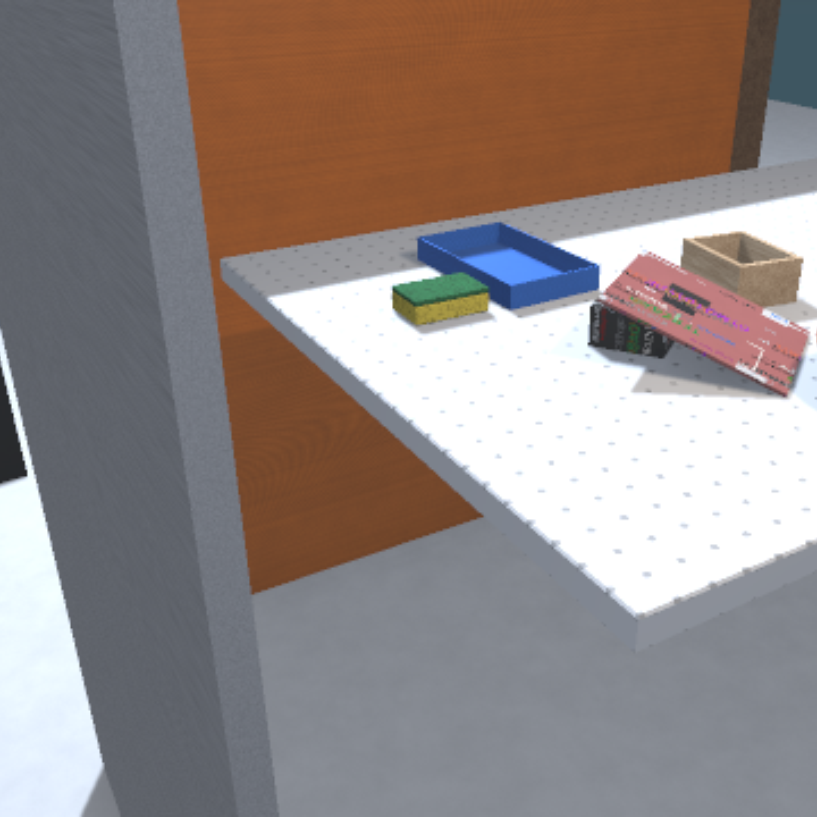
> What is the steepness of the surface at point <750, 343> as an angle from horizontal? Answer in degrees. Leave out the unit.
20
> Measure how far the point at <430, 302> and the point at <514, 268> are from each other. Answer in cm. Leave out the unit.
19.4
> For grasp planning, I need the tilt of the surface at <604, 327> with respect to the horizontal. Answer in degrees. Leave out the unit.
90
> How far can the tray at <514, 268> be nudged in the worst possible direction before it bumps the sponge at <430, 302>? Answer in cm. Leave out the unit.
1.7
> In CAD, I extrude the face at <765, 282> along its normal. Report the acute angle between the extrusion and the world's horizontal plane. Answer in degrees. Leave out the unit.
0
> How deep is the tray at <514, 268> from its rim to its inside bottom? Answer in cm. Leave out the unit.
2.7
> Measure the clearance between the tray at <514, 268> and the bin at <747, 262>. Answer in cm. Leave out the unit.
10.2
